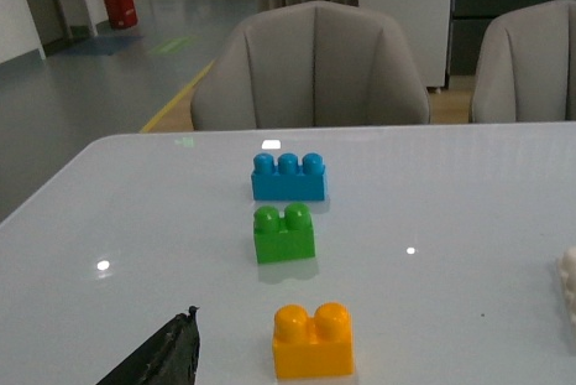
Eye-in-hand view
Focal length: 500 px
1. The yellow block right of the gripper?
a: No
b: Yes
a
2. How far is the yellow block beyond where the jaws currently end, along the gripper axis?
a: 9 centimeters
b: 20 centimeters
b
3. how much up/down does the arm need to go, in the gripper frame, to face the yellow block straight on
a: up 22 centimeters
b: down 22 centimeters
b
